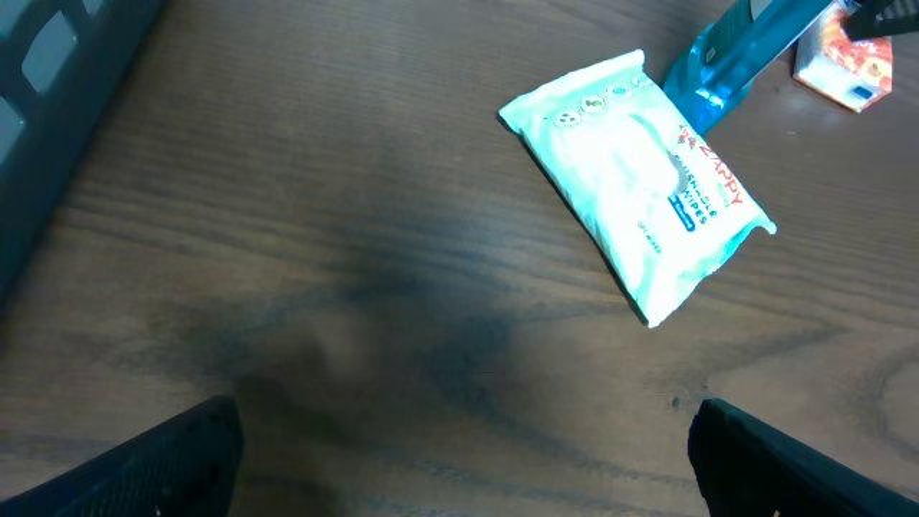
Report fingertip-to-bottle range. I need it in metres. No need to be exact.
Approx. 0.23m

